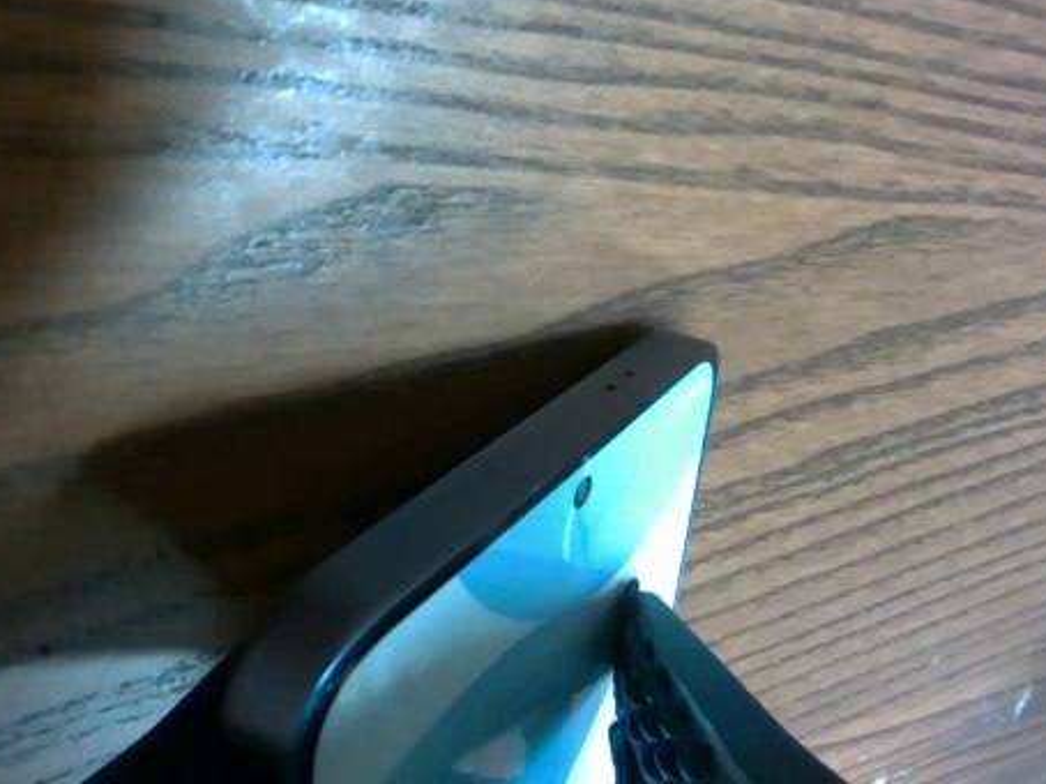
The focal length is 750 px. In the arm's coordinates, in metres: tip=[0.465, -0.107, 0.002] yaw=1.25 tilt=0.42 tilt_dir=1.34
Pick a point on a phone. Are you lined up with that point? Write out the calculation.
Phone: at (418, 676)
Where the gripper would land: (446, 635)
Error right in the picture ≈ -0.010 m
Error up in the picture ≈ 0.016 m (as if seen from straight overhead; perspective puts the point's pixel below the landing spot)
Picture right, in the arm's axes = (cos(yaw), sin(yaw)) = (cos(1.25), sin(1.25)) = (0.315, 0.949)
Picture up, in the arm's axes = (-sin(yaw), cos(yaw)) = (-0.949, 0.315)
Move = error right · picture right + error up · picture up = -0.010 · (0.315, 0.949) + 0.016 · (-0.949, 0.315) = (-0.018, -0.004) m
Goal = tip + move = (0.465, -0.107) + (-0.018, -0.004) = (0.447, -0.111) m
Length of the move = √((-0.018)² + (-0.004)²) = 0.018 m
Lined up (within 0.02 m)? 0.018 < 0.02, so yes
